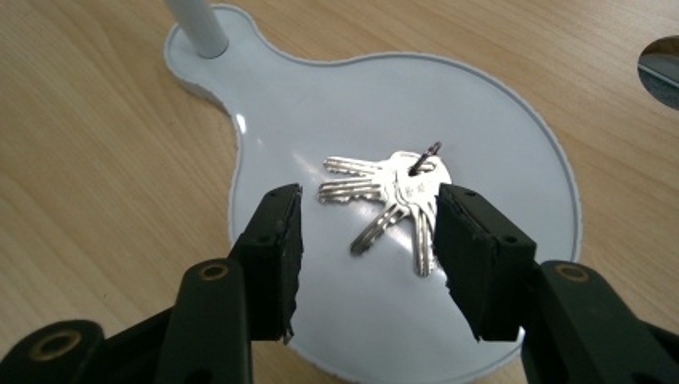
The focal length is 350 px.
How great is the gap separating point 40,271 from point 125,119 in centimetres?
9.7

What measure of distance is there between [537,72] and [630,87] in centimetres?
4.9

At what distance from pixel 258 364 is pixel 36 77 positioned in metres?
0.234

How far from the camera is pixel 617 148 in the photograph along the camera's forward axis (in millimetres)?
182

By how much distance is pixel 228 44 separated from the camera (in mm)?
207

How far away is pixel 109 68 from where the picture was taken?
0.739 feet

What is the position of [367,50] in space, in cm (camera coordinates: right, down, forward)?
(1.7, -8.6, 21.2)

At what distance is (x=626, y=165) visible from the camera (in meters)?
0.179

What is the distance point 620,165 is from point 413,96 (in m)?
0.112

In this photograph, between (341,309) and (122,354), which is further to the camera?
(341,309)

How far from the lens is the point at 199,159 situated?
0.657 ft

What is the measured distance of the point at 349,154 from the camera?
0.182 meters

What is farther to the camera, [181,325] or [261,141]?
[261,141]

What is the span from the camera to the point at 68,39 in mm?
235

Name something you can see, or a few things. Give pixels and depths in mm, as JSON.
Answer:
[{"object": "post", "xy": [197, 24], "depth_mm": 185}]

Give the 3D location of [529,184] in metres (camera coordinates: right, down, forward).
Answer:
(0.093, -0.003, 0.169)

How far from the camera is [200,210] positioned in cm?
19.1

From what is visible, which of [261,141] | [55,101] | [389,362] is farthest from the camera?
[55,101]
